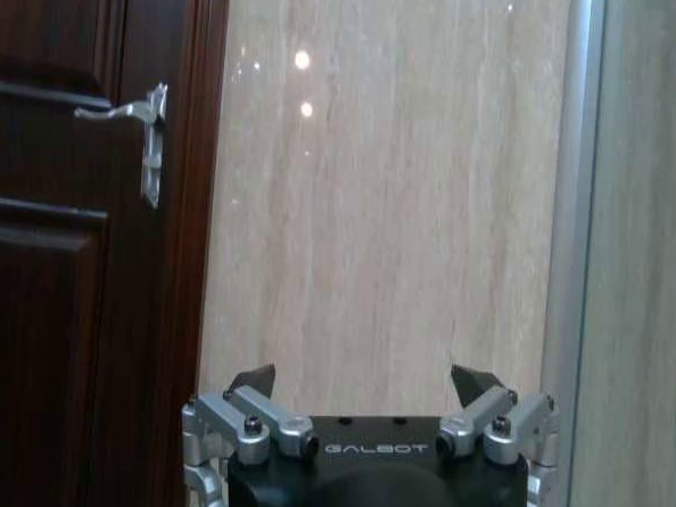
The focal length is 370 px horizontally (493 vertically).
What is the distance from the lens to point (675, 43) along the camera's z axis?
1.743 feet

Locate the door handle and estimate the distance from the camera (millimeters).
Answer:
(146,111), 574 millimeters

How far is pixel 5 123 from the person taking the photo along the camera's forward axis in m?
0.600

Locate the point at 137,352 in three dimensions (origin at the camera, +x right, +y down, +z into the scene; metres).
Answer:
(-0.332, 0.123, 0.614)

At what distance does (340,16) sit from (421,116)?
0.161 metres

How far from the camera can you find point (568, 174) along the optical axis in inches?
21.30

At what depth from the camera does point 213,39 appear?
50.4cm

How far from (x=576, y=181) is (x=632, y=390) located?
25.1 cm

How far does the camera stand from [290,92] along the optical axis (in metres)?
0.533

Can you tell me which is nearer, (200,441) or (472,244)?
(200,441)

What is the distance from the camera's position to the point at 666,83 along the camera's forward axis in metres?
0.530

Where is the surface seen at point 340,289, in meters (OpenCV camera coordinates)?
(0.005, 0.040, 0.541)

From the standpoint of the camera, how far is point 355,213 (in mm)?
542

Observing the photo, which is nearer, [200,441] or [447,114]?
[200,441]

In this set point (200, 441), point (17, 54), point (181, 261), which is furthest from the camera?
point (17, 54)

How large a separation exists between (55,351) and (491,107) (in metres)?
0.753

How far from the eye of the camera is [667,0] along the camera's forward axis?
0.526m

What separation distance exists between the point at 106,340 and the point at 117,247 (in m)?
0.116
